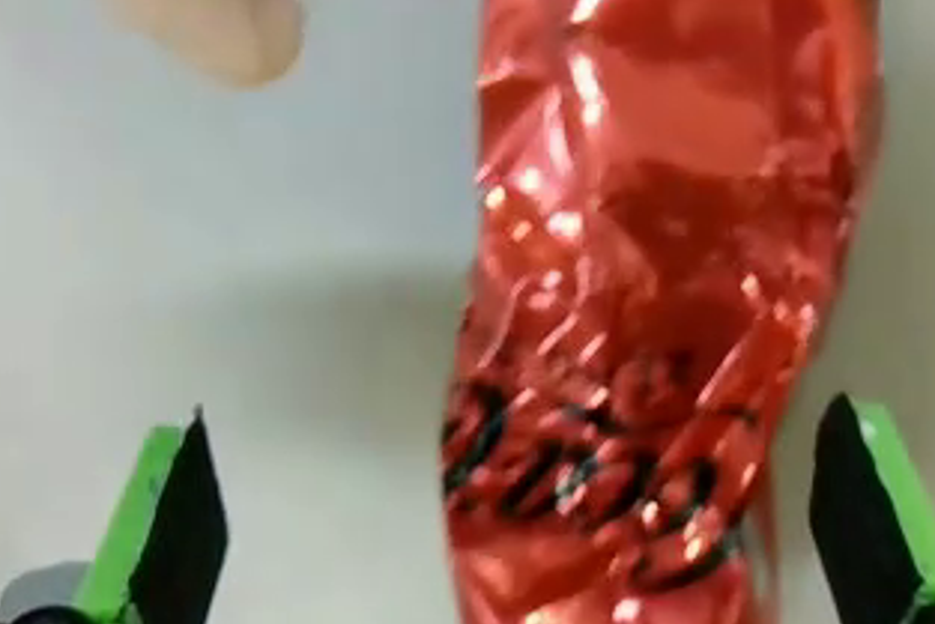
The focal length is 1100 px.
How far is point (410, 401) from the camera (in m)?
0.191
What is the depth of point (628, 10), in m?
0.125
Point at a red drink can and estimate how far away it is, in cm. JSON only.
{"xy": [670, 279], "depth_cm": 13.2}
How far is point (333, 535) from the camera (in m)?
0.199
